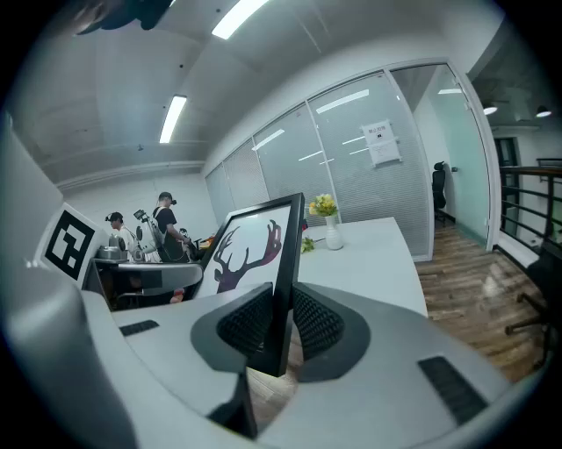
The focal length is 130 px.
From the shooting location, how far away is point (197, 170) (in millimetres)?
3369

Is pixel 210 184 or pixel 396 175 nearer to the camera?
pixel 396 175

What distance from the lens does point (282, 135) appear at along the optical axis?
172.1 centimetres

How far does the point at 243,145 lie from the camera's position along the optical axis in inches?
86.82

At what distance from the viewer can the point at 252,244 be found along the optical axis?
15.3 cm

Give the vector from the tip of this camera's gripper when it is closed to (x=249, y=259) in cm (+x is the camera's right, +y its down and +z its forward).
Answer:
(-3.1, -1.0, 3.5)

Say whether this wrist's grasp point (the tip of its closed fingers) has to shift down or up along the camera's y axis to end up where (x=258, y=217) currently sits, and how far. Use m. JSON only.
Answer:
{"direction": "up", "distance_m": 0.058}

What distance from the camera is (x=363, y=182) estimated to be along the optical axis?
1315 millimetres

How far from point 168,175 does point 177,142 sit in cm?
115.6

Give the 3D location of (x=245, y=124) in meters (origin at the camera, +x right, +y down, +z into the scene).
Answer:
(-0.691, -1.753, 2.037)

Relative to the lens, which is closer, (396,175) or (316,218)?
(396,175)

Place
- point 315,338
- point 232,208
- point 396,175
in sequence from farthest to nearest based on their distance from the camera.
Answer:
1. point 232,208
2. point 396,175
3. point 315,338

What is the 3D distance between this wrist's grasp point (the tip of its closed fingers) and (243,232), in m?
0.090

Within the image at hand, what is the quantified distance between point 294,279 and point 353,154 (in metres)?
1.610

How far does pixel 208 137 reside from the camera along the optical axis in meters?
2.658

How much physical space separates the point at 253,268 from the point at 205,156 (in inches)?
161.61

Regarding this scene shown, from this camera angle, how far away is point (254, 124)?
1930mm

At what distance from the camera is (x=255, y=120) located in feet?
6.206

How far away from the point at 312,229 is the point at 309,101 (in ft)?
5.313

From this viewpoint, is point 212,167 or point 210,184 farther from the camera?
point 210,184

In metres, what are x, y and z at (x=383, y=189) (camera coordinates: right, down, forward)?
(1.071, -0.333, 1.211)

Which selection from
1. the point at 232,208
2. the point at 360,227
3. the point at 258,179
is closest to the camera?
the point at 360,227

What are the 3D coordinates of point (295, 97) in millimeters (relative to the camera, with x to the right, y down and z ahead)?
(162, -1690, 1424)

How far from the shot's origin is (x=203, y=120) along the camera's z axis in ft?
7.422

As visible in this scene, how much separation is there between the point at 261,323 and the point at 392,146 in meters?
1.683

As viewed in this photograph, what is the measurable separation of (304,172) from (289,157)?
32.2 centimetres

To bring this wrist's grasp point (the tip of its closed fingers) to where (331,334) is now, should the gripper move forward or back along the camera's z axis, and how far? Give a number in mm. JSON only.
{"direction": "back", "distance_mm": 47}
